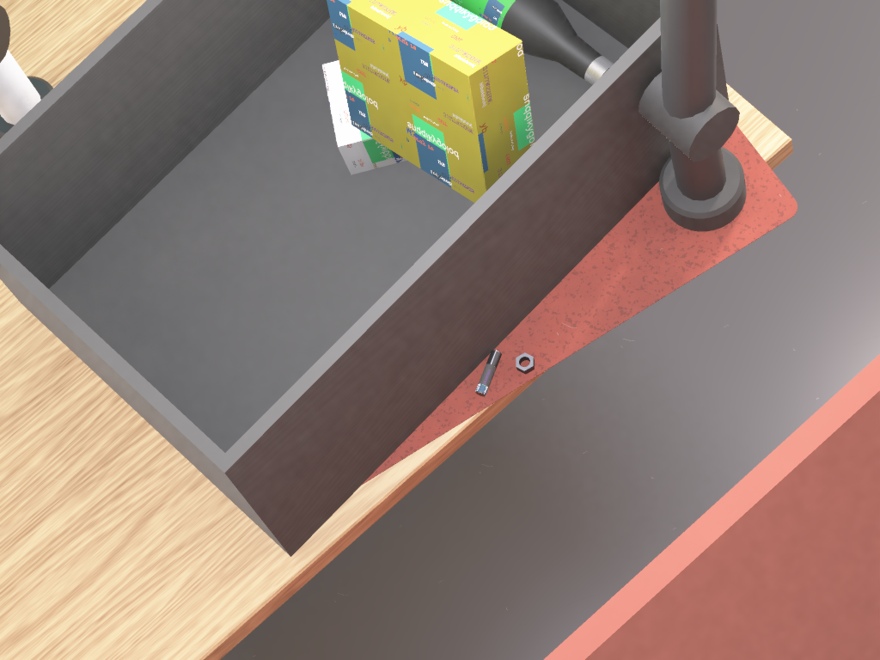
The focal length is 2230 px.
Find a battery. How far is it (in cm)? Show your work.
Position in the image: (488, 373)
Opposite edges: (480, 394), (497, 350)
Apparent size = √((497 - 480)² + (394 - 350)²) = 47 px
Physical size ≈ 4.5 cm
Distance = focal length × physical size / apparent size = 2230 × 4.5 / 47 = 213.5 cm
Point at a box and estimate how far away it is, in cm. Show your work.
Position in the image: (435, 87)
Opposite edges: (330, 15), (533, 143)
Apparent size = √((533 - 330)² + (143 - 15)²) = 240 px
Physical size ≈ 22.2 cm
Distance = focal length × physical size / apparent size = 2230 × 22.2 / 240 = 206.3 cm
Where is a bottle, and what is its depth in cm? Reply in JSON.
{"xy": [542, 33], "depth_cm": 216.0}
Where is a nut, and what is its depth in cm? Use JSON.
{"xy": [523, 358], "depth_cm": 207.7}
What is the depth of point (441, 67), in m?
1.933
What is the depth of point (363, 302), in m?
2.135
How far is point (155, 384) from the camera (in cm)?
214.2
